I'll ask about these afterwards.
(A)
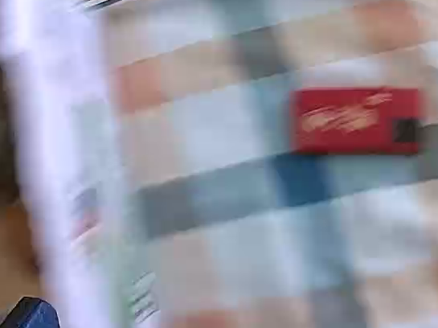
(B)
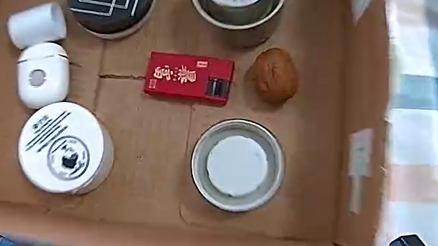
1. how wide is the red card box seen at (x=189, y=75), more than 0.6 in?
yes
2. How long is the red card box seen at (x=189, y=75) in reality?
around 2.7 in
